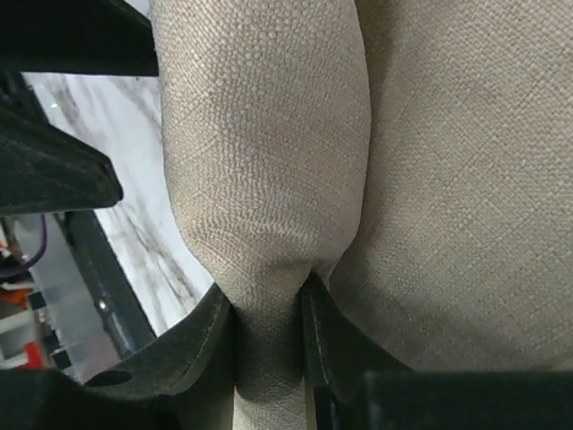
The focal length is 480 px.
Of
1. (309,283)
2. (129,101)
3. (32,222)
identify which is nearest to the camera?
(309,283)

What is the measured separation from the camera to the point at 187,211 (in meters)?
0.111

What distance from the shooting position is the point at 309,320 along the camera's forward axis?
0.343 ft

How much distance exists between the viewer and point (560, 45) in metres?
0.080

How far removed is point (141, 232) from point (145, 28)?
0.194 m

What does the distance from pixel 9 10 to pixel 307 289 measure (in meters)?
0.099

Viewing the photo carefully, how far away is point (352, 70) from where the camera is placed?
0.100m

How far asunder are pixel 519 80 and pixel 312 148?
4.2 centimetres

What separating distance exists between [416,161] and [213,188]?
4.7 cm

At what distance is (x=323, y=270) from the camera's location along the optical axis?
127mm

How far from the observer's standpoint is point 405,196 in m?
0.117

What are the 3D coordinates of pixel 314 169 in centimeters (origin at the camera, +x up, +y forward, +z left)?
(1.0, 10.7, -0.6)

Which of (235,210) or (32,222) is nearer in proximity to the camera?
(235,210)

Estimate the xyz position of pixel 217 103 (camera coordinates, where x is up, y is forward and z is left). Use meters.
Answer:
(0.022, 0.095, 0.014)

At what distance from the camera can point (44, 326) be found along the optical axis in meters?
0.872

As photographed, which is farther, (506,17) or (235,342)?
(235,342)

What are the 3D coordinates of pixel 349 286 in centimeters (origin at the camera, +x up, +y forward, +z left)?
(-2.1, 14.5, -1.9)

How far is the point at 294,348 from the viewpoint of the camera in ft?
0.401

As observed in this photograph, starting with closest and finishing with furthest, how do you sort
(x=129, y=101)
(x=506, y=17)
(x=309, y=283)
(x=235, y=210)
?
(x=506, y=17)
(x=235, y=210)
(x=309, y=283)
(x=129, y=101)

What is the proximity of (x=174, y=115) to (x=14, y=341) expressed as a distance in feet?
7.117

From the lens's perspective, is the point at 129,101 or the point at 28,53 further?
the point at 129,101

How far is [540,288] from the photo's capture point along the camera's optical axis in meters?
0.095

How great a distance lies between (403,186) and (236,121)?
0.045 m
